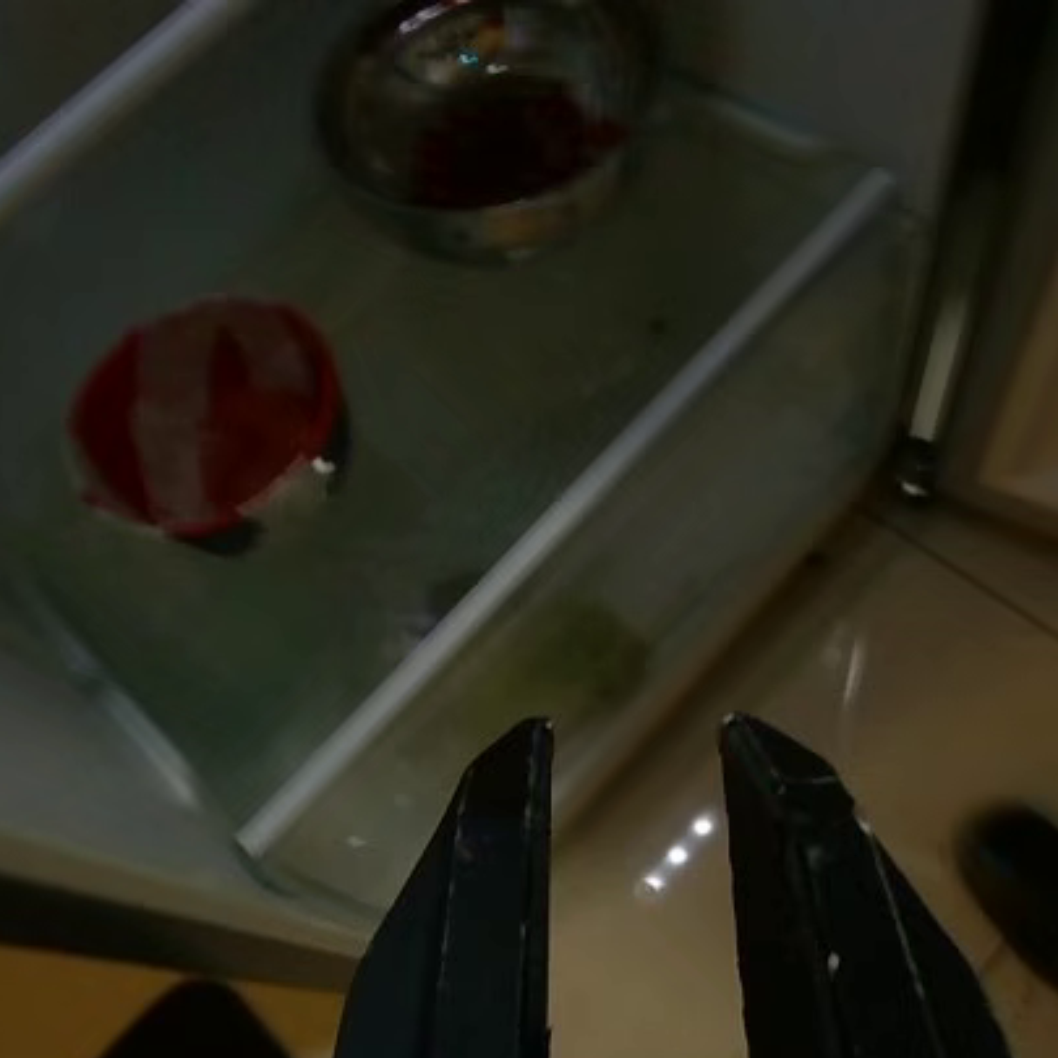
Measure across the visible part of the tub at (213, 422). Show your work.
Real span ≈ 12.0 cm
Edges: (75, 452), (343, 395)
Apparent span = √((343 - 75)² + (452 - 395)²) = 274 px
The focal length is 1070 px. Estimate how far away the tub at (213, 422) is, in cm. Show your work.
Distance from the camera = focal length × real span / apparent span = 1070 × 12.0 / 274 = 46.9 cm
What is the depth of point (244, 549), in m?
0.502
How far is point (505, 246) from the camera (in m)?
0.537
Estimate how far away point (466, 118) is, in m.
0.540
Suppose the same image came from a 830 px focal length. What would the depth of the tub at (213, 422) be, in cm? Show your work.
Distance from the camera = focal length × real span / apparent span = 830 × 12.0 / 274 = 36.4 cm
